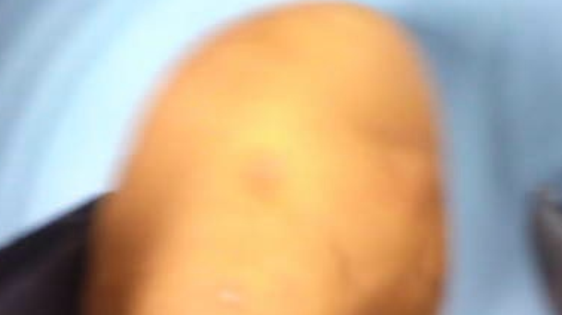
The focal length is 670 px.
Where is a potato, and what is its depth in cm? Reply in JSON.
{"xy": [269, 250], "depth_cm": 8.8}
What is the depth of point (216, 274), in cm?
8.9
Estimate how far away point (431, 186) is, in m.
0.10
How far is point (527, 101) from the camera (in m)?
0.15
